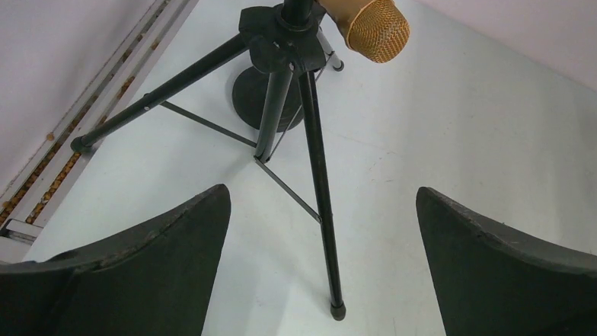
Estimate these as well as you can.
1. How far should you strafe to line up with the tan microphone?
About 0.038 metres right, I think.
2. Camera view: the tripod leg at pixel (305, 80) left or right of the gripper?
Confirmed: left.
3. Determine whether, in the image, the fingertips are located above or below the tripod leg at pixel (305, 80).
The fingertips appear below the tripod leg at pixel (305, 80) in the image.
